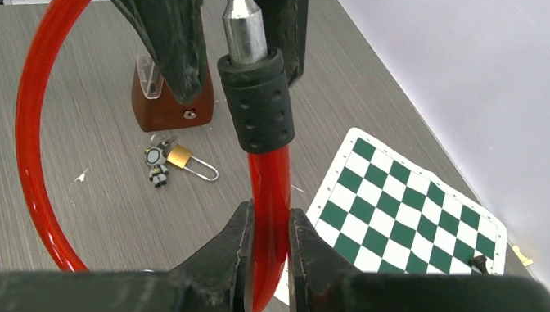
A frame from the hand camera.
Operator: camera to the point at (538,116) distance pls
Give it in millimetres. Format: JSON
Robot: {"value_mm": 546}
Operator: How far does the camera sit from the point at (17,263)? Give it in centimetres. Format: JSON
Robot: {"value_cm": 38.1}
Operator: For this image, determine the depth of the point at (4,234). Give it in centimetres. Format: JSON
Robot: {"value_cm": 39.2}
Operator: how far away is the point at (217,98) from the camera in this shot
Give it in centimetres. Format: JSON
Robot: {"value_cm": 58.0}
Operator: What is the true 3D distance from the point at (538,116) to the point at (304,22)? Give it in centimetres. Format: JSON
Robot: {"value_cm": 59.1}
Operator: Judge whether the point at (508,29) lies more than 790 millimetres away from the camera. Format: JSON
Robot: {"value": false}
